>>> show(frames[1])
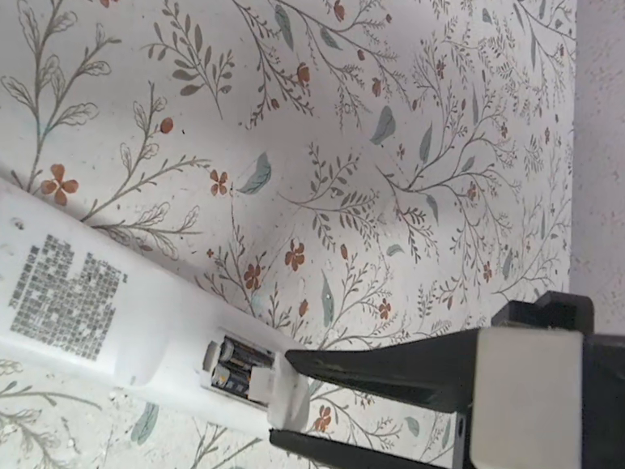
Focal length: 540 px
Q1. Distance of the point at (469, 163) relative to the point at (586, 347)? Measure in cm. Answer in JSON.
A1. {"estimate_cm": 38.2}

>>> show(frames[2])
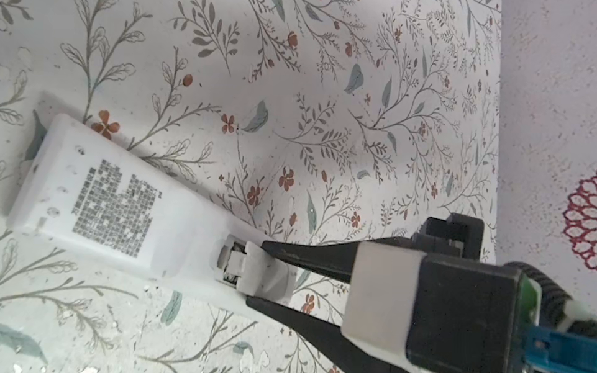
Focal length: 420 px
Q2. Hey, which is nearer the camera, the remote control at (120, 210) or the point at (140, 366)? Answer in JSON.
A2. {"estimate": "remote control at (120, 210)"}

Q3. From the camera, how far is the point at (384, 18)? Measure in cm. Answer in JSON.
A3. {"estimate_cm": 41.3}

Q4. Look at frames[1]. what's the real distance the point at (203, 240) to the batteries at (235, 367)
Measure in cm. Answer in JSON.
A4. {"estimate_cm": 5.6}

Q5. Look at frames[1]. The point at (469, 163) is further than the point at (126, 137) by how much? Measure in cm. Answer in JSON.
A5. {"estimate_cm": 27.9}

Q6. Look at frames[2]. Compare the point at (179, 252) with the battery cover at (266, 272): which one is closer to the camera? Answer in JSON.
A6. {"estimate": "point at (179, 252)"}

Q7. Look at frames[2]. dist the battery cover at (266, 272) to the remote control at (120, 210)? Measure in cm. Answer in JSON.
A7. {"estimate_cm": 9.9}

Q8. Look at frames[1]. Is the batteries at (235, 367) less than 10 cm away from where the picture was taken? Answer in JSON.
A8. {"estimate": false}

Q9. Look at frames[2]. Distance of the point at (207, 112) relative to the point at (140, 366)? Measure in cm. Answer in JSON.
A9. {"estimate_cm": 13.6}

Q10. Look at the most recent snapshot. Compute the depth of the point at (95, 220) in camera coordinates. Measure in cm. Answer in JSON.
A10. {"estimate_cm": 16.9}

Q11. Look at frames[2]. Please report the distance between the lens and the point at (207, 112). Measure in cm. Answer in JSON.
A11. {"estimate_cm": 24.0}

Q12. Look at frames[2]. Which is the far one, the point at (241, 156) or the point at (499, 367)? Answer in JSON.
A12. {"estimate": "point at (241, 156)"}

